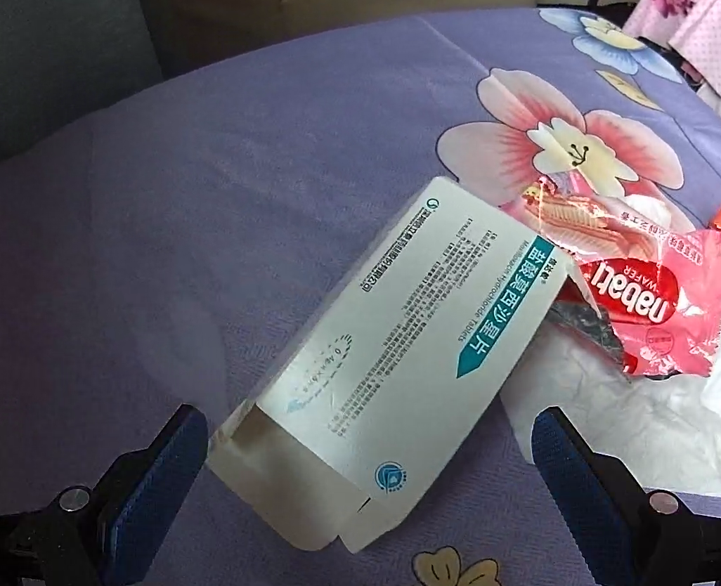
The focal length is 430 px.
Give a pixel on a white tissue, and its distance along the optical axis in m.
(x=653, y=424), 0.144m

I'm trying to tell which is farther from the camera, pixel (x=16, y=384) or the white medicine box at (x=386, y=360).
Pixel (x=16, y=384) is deeper.

Find a purple flowered tablecloth and give the pixel.
(x=169, y=234)

What is the true 3D distance from the pink wafer wrapper at (x=646, y=297) to pixel (x=265, y=221)?
Around 0.167m, point to point.

